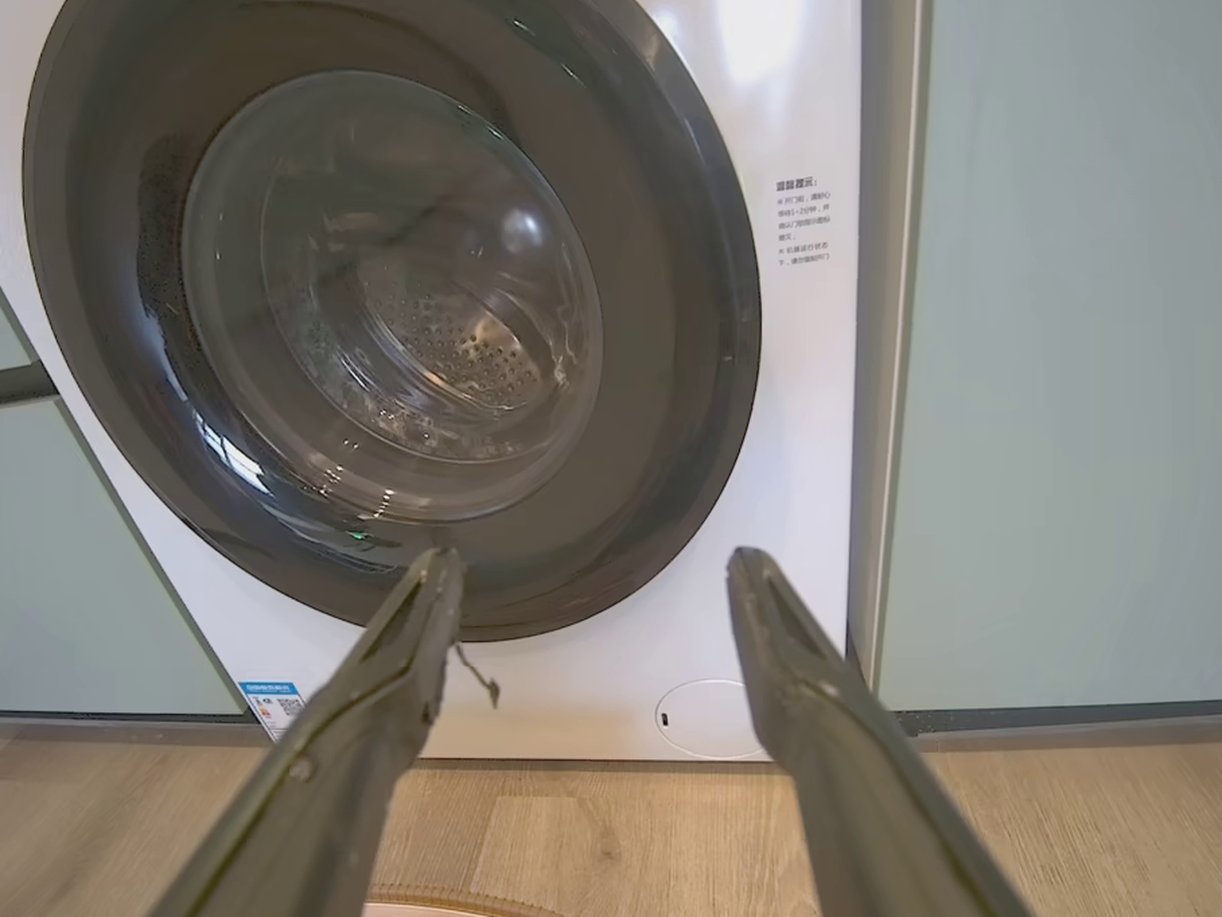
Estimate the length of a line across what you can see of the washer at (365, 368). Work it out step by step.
True size ≈ 58.9 cm
Endpoints: (47, 368), (853, 368)
Size in pixels = 853 − 47 = 806 px
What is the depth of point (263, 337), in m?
0.485
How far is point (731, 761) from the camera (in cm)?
65.0
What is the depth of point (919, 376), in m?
0.432
